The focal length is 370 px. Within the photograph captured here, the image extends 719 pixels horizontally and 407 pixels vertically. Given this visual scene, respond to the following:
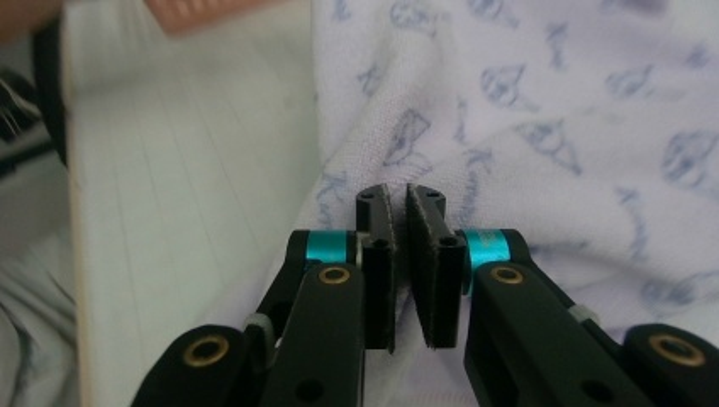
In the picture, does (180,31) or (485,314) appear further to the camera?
(180,31)

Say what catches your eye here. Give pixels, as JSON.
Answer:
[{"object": "cloth", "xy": [550, 128]}]

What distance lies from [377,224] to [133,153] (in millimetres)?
260

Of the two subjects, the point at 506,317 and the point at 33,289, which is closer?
the point at 506,317

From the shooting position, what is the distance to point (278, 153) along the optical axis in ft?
0.841

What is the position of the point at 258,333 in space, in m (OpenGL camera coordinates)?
(-0.017, -0.022, -0.063)

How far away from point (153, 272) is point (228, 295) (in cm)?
5.3

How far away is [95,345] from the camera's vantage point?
18.8 cm

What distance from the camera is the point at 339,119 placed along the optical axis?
0.490 ft

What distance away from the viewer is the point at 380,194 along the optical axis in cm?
10.5

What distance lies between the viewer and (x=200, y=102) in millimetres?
305

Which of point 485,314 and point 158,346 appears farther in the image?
point 158,346

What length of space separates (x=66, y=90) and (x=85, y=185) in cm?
14.6

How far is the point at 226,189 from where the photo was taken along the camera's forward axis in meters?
0.242

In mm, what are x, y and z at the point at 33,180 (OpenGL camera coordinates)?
(-1232, 85, -1383)

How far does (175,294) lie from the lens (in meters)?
0.199

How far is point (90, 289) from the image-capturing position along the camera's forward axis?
0.686 feet

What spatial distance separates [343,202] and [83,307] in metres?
0.176
